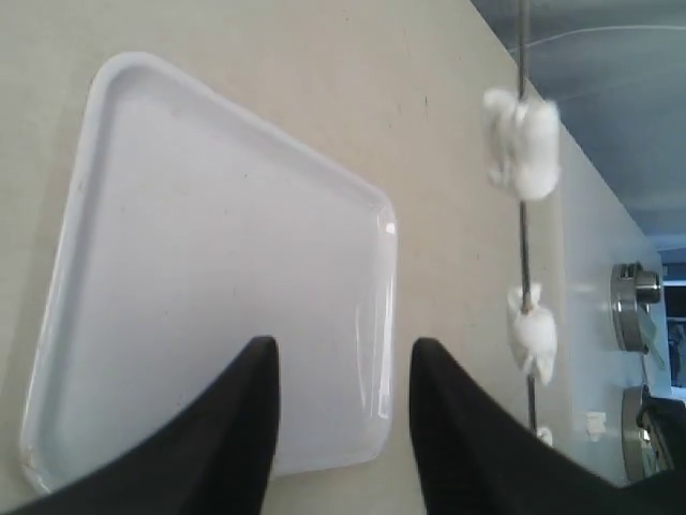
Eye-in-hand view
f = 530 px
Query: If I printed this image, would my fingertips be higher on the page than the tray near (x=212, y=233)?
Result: No.
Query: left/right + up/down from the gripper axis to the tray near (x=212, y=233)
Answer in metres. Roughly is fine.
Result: The gripper should go 0.07 metres left and 0.03 metres down.
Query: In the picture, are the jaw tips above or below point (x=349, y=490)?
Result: In the picture, the jaw tips are above point (x=349, y=490).
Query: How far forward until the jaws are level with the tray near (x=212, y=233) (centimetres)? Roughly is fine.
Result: Close to 16 centimetres.
